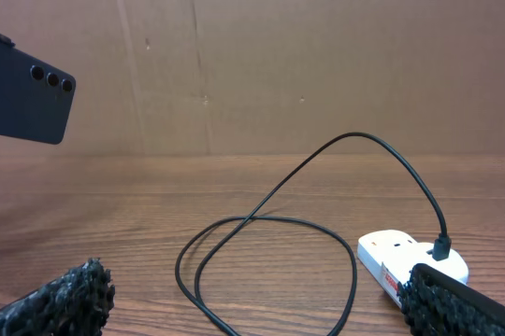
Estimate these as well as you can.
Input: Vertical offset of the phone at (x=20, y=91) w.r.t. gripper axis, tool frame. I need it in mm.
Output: The phone at (x=20, y=91) is 21 mm up.
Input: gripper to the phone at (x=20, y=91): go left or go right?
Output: Left, as far as I can tell.
